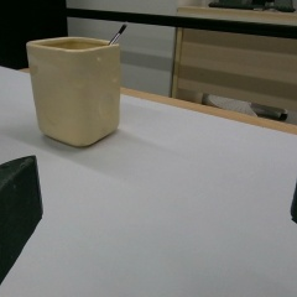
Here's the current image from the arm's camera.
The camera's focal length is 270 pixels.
How much jaw opening does the cup at (74, 89) require in m? Format: JSON
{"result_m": 0.10}
